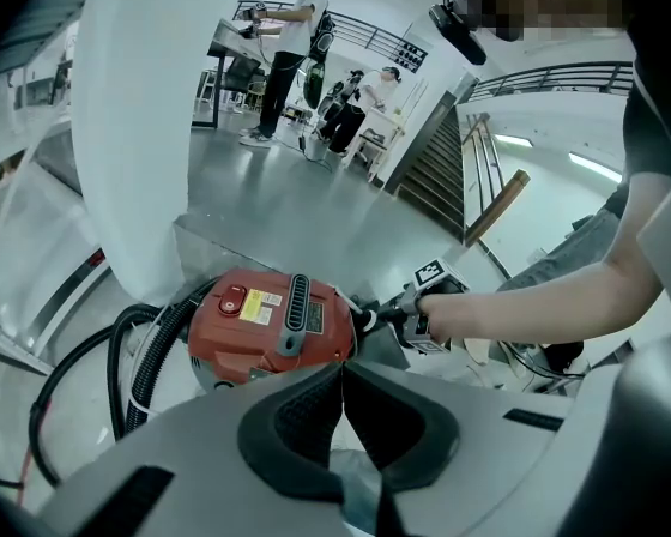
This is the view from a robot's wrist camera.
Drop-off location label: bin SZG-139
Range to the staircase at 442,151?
252.8 centimeters
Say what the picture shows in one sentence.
A gripper's view of a red vacuum cleaner on the floor of a bright indoor space, with a person's hand holding a device next to it and other people working in the background.
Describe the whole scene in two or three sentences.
A wide-angle view looks over a dark gripper toward a red machine with black hoses, beside which a person's arm reaches in to hold a device with a black-and-white marker on it. Behind them is a bright room with a shiny grey floor, a white pillar and a staircase with railings. Two more people stand in the background near tables and equipment.
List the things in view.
Red vacuum cleaner, black hoses, gripper, handheld device, white pillar, staircase, railings, people, tables
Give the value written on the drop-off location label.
SZG-139
